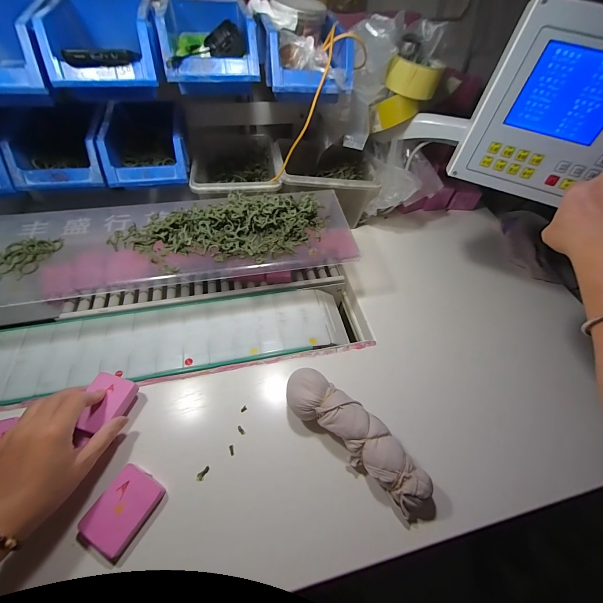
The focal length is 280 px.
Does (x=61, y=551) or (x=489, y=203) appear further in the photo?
(x=489, y=203)

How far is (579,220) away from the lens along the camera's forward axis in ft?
0.98

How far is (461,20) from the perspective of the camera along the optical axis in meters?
0.74

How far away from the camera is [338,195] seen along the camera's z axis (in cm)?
56.8

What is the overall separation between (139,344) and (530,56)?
2.033 feet

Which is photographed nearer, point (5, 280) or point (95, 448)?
point (95, 448)

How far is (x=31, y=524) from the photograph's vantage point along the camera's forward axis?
0.839 ft

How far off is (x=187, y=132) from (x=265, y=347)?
0.44 metres

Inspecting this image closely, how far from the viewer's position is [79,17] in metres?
0.41

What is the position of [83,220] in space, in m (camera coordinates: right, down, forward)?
(-0.340, -0.126, 0.441)

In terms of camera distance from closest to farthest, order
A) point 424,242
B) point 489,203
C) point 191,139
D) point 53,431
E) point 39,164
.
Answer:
1. point 53,431
2. point 39,164
3. point 191,139
4. point 424,242
5. point 489,203

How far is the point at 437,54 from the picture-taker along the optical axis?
48.3 cm

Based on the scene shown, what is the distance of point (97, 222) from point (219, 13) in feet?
1.26

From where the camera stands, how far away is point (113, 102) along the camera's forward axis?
0.50m

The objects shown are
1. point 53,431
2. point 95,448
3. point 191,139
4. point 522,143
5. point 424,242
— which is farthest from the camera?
point 424,242

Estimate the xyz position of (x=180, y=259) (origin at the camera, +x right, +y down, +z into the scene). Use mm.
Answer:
(-176, -61, 413)

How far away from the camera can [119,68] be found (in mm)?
354

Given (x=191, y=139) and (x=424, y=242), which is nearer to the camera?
(x=191, y=139)

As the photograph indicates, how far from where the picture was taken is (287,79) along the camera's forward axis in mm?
400

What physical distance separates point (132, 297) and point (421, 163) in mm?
610

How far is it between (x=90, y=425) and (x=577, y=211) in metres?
0.61

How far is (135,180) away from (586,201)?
602 mm

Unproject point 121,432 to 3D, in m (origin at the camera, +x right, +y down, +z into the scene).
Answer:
(-0.231, 0.169, 0.363)
